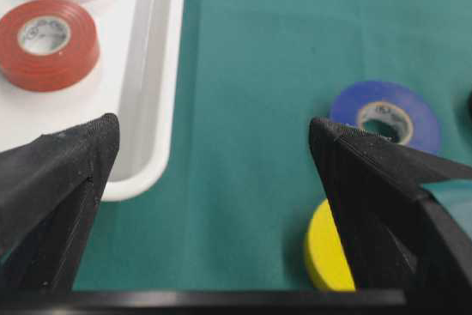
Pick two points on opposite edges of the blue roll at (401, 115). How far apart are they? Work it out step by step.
Physical size ≈ 7.0 cm
Edges: (340, 94), (439, 128)
Apparent size = √((439 − 340)² + (128 − 94)²) = 105 px
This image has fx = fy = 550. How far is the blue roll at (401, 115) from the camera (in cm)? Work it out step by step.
Depth = focal length × physical size / apparent size = 550 × 7.0 / 105 = 36.7 cm
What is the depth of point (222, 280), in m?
0.324
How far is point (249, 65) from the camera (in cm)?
41.3
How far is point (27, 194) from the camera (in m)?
0.100
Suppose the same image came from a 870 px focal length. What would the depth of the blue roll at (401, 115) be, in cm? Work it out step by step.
Depth = focal length × physical size / apparent size = 870 × 7.0 / 105 = 58.0 cm
